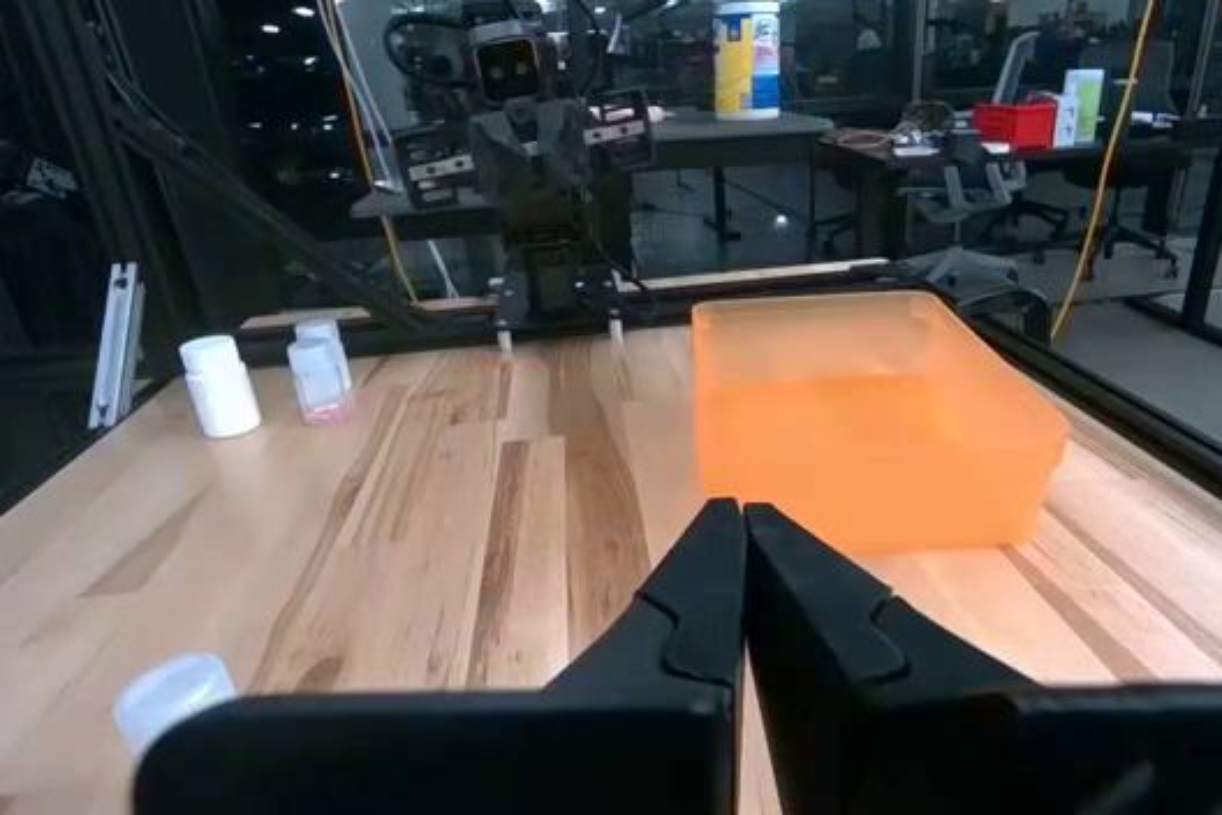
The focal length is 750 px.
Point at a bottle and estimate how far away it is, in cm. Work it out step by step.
Position in the image: (221, 394)
Edge pixels: (203, 338), (235, 433)
Size in the image = sqrt((235 - 203)^2 + (433 - 338)^2) = 100 px
Actual size: about 7.4 cm
Distance from the camera = focal length * actual size / size in the image = 750 * 7.4 / 100 = 55.5 cm
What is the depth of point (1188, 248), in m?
3.399
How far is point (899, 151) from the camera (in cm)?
261.5
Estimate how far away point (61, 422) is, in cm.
68.2
